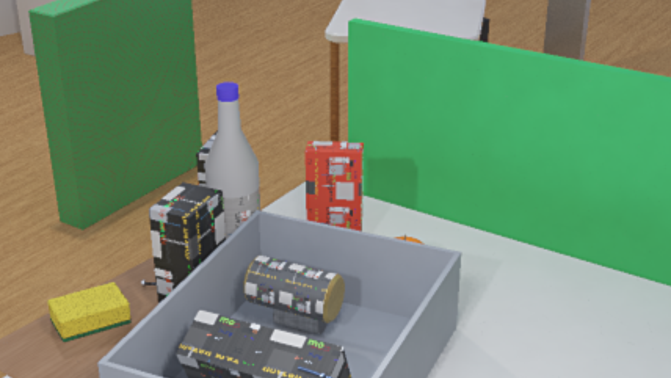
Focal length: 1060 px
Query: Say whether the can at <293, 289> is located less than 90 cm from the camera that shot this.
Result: no
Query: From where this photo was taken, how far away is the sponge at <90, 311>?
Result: roughly 143 cm
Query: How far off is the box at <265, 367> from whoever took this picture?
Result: roughly 124 cm
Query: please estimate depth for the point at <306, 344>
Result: roughly 125 cm
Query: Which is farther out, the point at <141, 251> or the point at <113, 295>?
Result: the point at <141, 251>
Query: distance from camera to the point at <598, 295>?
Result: roughly 153 cm
